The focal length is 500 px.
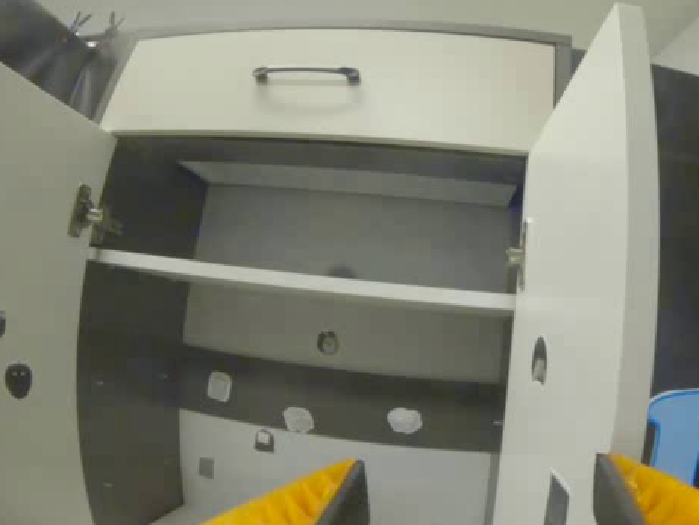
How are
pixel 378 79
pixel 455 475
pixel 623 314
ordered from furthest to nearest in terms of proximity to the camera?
1. pixel 455 475
2. pixel 378 79
3. pixel 623 314

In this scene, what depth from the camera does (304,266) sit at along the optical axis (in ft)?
2.353

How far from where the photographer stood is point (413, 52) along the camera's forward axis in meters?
0.461

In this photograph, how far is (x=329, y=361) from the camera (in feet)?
2.295

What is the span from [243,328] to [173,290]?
0.412 ft

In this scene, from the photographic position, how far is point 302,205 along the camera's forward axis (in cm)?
73.6

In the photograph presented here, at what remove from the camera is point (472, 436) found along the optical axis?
2.103 ft

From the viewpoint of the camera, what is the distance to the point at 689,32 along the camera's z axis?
5.174 ft

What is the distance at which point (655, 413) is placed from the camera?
585 mm

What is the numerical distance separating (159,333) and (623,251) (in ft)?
2.161

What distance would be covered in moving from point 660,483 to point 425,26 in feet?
1.686

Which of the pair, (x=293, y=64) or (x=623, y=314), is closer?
(x=623, y=314)

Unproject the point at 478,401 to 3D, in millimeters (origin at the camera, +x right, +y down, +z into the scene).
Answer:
(176, 226, 650)

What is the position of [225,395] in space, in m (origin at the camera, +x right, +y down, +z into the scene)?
(-0.201, 0.226, 0.714)

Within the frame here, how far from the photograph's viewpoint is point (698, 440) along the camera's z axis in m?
0.561

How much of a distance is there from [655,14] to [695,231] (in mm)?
1802

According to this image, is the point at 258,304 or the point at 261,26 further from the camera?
the point at 258,304

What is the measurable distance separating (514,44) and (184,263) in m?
0.428

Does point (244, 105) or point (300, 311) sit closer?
point (244, 105)

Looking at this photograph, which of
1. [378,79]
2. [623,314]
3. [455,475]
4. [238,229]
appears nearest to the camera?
[623,314]

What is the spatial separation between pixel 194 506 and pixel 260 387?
0.272 meters

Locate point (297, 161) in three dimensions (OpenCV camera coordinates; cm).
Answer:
(-6.0, -12.3, 52.5)

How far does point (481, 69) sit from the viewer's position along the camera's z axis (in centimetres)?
44.6
